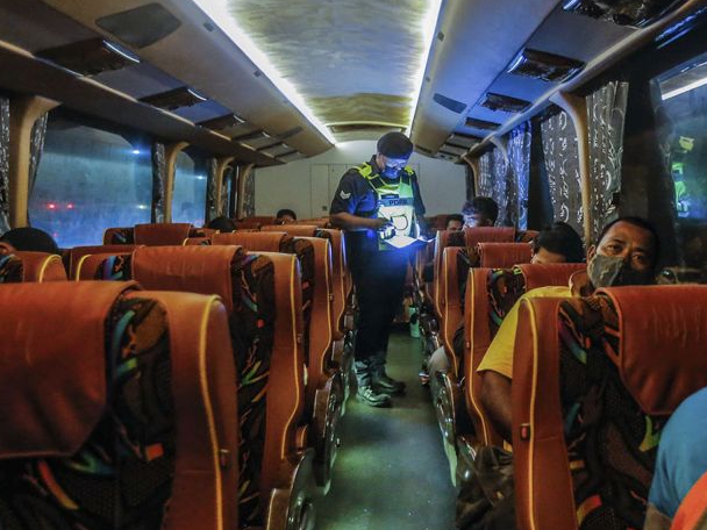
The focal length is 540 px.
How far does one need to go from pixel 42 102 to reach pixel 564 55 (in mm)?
4886

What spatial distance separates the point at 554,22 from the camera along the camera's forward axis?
3409 millimetres

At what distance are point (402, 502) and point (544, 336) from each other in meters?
1.94

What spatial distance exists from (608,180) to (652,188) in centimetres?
37

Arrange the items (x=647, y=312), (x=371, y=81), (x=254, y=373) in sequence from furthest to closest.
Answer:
(x=371, y=81) > (x=254, y=373) > (x=647, y=312)

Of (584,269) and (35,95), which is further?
(35,95)

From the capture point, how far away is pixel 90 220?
7.40 metres

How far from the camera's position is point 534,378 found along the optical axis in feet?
3.89

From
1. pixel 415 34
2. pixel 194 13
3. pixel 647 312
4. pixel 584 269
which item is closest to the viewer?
pixel 647 312

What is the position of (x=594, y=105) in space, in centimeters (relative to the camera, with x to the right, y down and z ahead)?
(219, -145, 456)

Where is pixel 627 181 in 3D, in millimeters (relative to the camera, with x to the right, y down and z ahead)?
(2395, -729, 4368)

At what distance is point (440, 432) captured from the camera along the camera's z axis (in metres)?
3.59

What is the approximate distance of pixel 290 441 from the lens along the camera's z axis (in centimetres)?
211

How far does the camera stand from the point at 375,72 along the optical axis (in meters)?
6.86

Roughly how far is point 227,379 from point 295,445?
1.31m

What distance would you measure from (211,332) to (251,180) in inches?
484

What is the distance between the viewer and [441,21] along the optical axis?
14.9 feet

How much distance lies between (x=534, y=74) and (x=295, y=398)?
365 cm

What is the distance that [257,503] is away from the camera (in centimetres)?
168

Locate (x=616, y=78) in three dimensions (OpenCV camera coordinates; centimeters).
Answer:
(227, -162, 431)

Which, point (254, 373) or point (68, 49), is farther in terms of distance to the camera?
point (68, 49)

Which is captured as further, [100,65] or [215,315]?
[100,65]

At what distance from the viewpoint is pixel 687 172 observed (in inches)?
142
